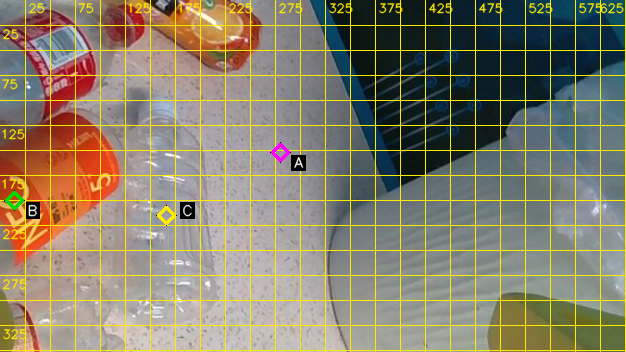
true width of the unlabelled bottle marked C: 56 mm.
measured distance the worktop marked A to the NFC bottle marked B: 313 mm.
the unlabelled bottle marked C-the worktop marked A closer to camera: The unlabelled bottle.
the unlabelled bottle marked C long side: 163 mm.
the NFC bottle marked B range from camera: 232 mm.
